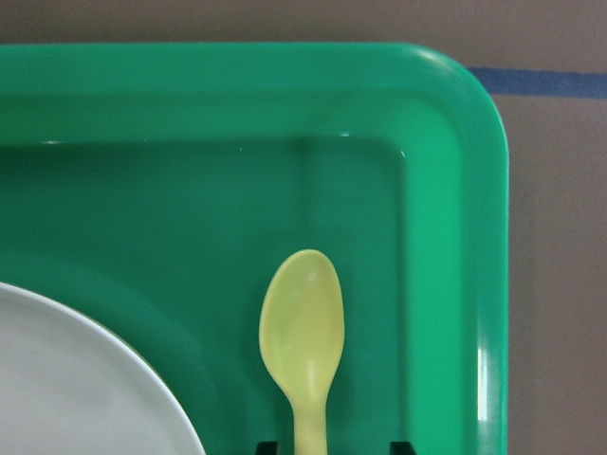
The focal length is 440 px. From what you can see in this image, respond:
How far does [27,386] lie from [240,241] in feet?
0.298

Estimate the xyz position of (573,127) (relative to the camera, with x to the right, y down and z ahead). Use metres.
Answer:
(0.109, -0.041, 0.177)

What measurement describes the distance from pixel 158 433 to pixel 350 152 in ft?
0.411

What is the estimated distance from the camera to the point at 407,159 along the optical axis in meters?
0.167

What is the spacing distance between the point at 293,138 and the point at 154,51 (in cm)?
5.7

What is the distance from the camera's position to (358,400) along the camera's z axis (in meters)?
0.175

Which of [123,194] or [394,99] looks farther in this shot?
[123,194]

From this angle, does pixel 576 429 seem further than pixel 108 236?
Yes

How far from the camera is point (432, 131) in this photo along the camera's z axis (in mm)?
149

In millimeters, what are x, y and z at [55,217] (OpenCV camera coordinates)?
(-90, -4, 159)

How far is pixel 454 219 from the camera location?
14.9 cm

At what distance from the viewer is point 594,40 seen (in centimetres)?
17.5

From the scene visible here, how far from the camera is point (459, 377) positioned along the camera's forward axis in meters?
0.153

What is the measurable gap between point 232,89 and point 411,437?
14.8cm

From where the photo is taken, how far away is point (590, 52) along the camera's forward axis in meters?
0.175

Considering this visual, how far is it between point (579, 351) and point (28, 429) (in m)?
0.218

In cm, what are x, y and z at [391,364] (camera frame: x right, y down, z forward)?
(3.5, 5.4, 17.5)

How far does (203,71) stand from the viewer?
12.9cm

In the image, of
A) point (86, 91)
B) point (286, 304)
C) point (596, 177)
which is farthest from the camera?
point (596, 177)

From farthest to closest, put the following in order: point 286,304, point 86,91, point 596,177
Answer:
1. point 596,177
2. point 286,304
3. point 86,91

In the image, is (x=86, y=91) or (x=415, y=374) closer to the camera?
(x=86, y=91)

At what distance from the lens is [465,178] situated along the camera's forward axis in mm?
144
